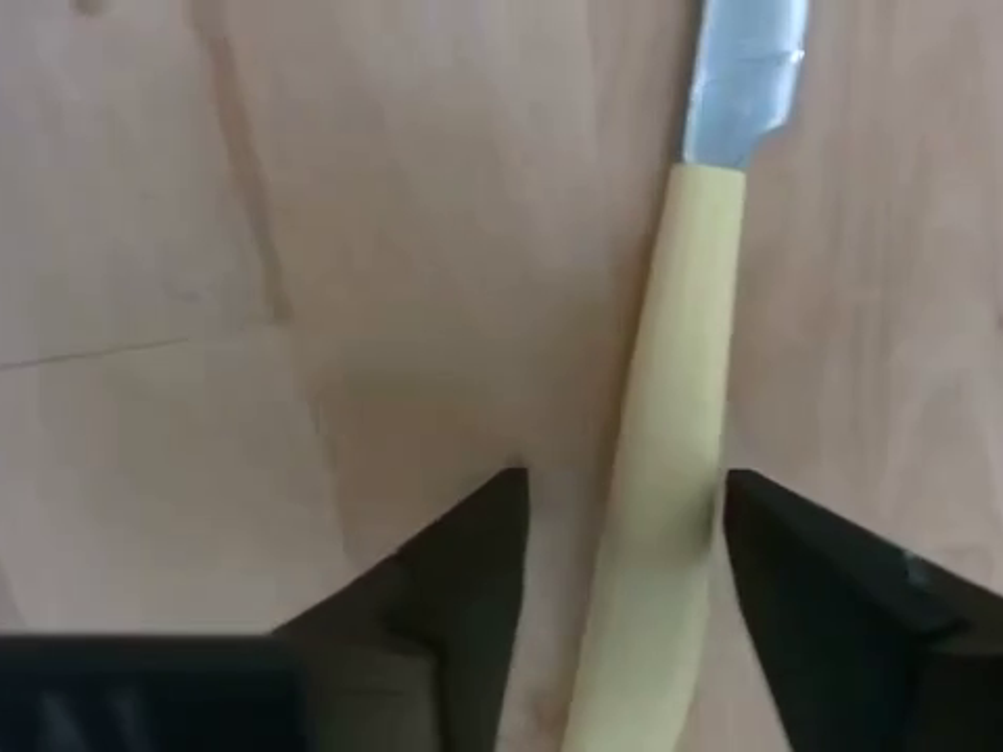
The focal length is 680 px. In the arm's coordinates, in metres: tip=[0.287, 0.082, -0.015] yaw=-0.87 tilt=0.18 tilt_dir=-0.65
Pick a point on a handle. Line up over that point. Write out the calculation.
Handle: at (648, 592)
Spot straight below the gripper: (622, 494)
Offset right in the picture ≈ 0.001 m
Offset up in the picture ≈ -0.010 m
Picture right, in the arm's axes = (cos(yaw), sin(yaw)) = (cos(-0.87), sin(-0.87)) = (0.645, -0.764)
Picture up, in the arm's axes = (-sin(yaw), cos(yaw)) = (0.764, 0.645)
Move = offset right · picture right + offset up · picture up = 0.001 · (0.645, -0.764) + (-0.010) · (0.764, 0.645) = (-0.007, -0.007) m
Target = tip + move = (0.287, 0.082) + (-0.007, -0.007) = (0.280, 0.075) m
Length of the move = √((-0.007)² + (-0.007)²) = 0.010 m
Lined up before moving (within 0.02 m)? 0.010 < 0.02, so yes
